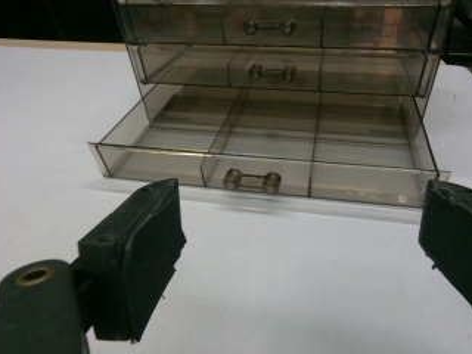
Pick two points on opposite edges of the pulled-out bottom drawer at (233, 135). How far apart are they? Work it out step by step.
Physical span ~ 23.0 cm
Endpoints: (117, 126), (431, 153)
Span in the image = sqrt((431 - 117)**2 + (153 - 126)**2) = 315 px
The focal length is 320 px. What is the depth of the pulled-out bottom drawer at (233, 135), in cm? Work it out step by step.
Depth = focal length * physical span / span in the image = 320 * 23.0 / 315 = 23.4 cm
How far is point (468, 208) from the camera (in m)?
0.077
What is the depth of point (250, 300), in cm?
15.5
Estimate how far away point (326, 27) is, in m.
0.217
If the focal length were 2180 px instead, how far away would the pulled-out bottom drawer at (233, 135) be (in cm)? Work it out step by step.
Depth = focal length * physical span / span in the image = 2180 * 23.0 / 315 = 159.2 cm
